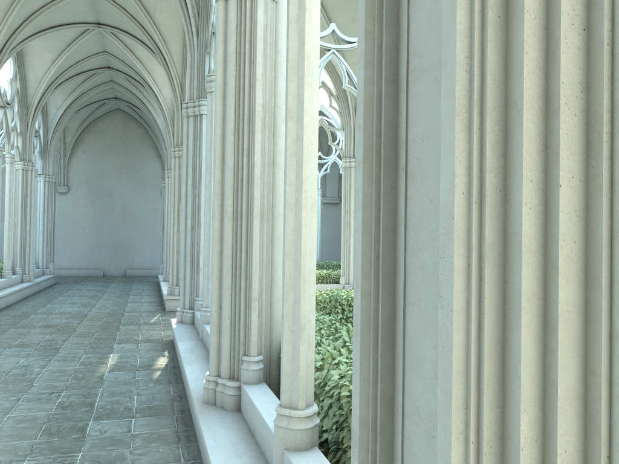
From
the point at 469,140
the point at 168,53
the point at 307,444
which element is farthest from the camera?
the point at 168,53

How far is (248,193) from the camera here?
444 centimetres

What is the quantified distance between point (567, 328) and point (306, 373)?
2.35 metres

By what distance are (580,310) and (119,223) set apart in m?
25.9

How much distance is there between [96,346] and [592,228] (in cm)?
891

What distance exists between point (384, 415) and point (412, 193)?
529 millimetres

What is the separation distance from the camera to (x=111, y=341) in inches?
357

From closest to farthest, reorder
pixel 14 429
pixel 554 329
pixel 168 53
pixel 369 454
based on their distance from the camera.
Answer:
pixel 554 329
pixel 369 454
pixel 14 429
pixel 168 53

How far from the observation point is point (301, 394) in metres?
3.01

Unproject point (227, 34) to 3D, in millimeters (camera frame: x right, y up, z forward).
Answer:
(-701, 1689, 4587)

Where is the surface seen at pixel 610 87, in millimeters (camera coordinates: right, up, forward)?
(463, 222, 824)

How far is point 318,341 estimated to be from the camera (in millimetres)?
4837

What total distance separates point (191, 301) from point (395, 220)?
8.01 meters

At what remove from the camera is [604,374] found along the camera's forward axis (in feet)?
2.67

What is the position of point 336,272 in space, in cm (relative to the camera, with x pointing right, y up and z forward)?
(76, -115, 1512)

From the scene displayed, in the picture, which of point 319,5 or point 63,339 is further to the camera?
point 63,339

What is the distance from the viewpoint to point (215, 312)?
15.0 ft

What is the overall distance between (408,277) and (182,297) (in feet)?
26.8

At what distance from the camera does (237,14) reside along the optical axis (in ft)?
14.9

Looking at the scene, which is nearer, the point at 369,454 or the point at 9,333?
the point at 369,454

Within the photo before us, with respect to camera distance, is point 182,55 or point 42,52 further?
point 42,52

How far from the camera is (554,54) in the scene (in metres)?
0.85

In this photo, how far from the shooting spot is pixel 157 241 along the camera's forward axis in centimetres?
2549
